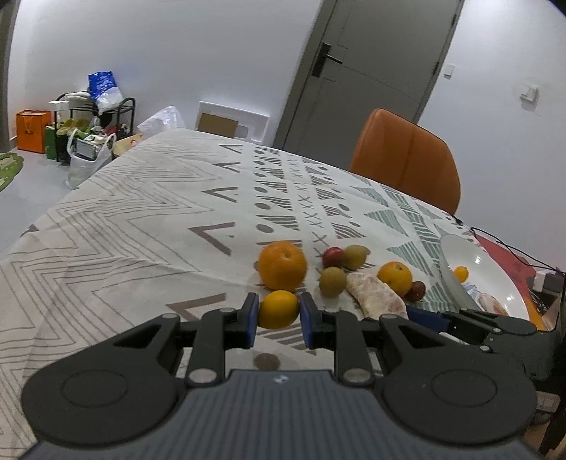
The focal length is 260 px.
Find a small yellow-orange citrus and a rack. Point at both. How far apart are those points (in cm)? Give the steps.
Small yellow-orange citrus: at (278, 309), depth ≈ 13.0 cm
Rack: at (83, 108), depth ≈ 127.2 cm
Difference in the image plane ≈ 164.6 cm
Depth difference = 127.2 - 13.0 = 114.2 cm
Straight-line distance = sqrt(difference in the image plane^2 + depth difference^2) = sqrt(164.6^2 + 114.2^2) = 200.3 cm
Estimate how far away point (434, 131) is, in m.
1.359
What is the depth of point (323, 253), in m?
0.267
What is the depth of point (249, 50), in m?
1.294
